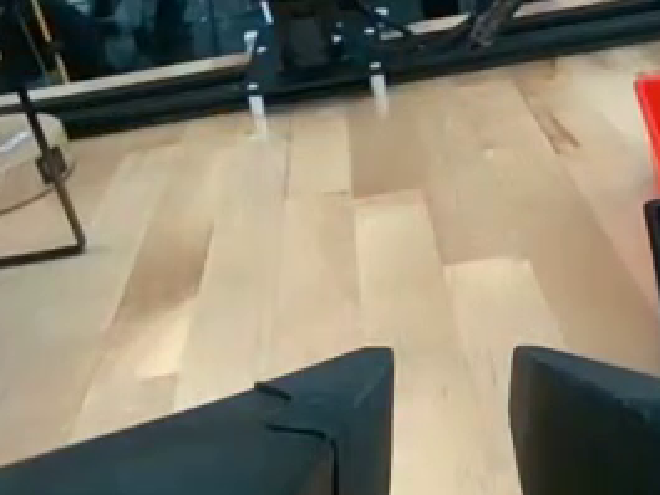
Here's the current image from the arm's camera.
Query: From the camera, how far is the point at <384, 46>?
Result: 27 inches
Query: Is the separation between the point at <494, 349> and the camera under 9.5 inches?
Result: no
Query: Estimate the camera's range to the point at <519, 200>.
Result: 20 inches
Query: Which of the point at <382, 232> and the point at <305, 1> is at the greater distance from the camera?
Result: the point at <305, 1>
Query: Identify the one closer to the camera: the point at <300, 289> or the point at <178, 110>.
Result: the point at <300, 289>
Query: Can you measure the point at <494, 349> to the point at <384, 46>?
Result: 15 inches
